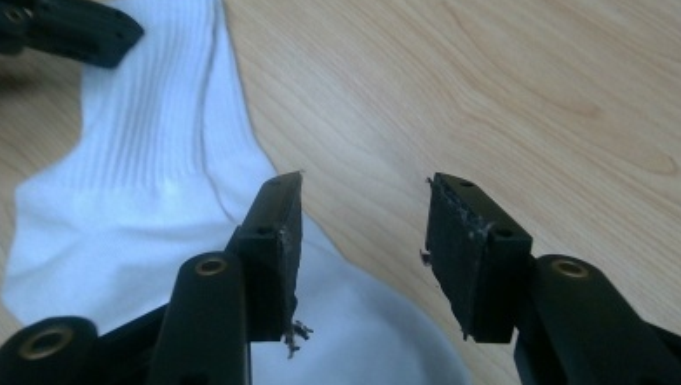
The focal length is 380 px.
(1) What's the depth to the spot at pixel 108,326?
Solution: Approximately 145 millimeters.
(2) What's the depth to the spot at pixel 117,243?
Solution: Approximately 156 millimeters.
(3) What's the depth to the spot at pixel 568,187?
Solution: Approximately 176 millimeters.
(4) What's the depth to the spot at pixel 79,9?
Solution: Approximately 155 millimeters.
(5) What's the depth to the spot at pixel 666,225?
Solution: Approximately 172 millimeters.
(6) What's the depth to the spot at pixel 37,293?
Solution: Approximately 150 millimeters.
